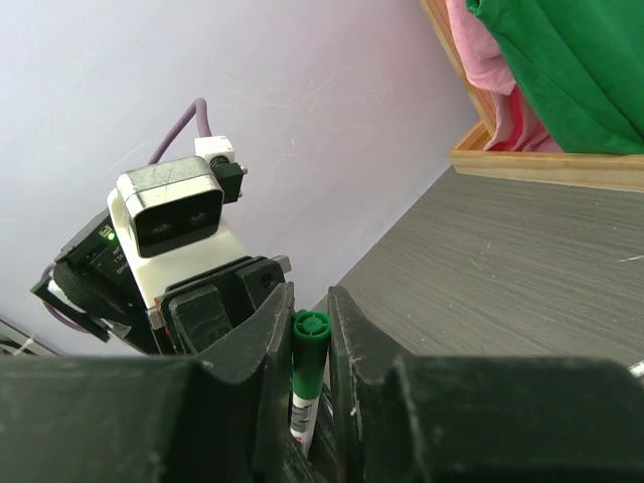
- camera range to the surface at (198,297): 18.2 centimeters
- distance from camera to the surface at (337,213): 83.1 centimeters
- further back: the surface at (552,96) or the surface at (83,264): the surface at (552,96)
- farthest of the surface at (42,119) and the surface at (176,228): the surface at (42,119)
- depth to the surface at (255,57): 70.0 centimeters
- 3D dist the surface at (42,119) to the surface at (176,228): 58.7 centimeters
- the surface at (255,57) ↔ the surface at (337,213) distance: 33.5 centimeters
